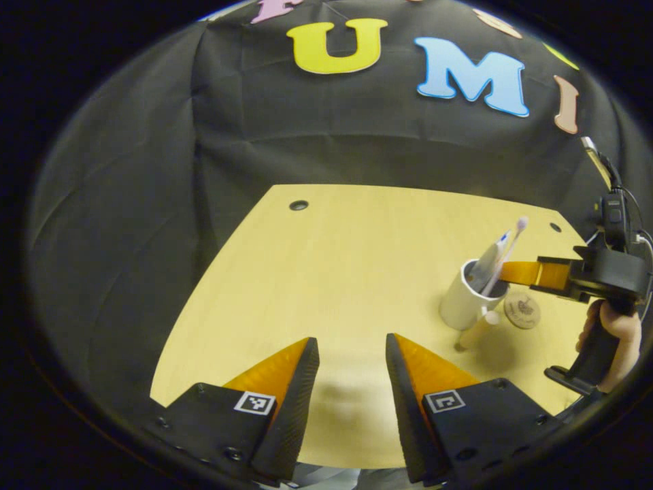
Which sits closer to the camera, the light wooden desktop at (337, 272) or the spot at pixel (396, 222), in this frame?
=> the light wooden desktop at (337, 272)
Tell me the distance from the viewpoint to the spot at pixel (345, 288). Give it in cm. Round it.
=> about 38 cm
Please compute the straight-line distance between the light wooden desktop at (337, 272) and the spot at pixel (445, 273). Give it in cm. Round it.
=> about 21 cm
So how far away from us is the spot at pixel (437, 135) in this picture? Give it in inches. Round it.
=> about 21 in
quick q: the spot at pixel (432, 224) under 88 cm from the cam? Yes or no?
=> yes
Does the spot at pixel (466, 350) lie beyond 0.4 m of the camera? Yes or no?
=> no
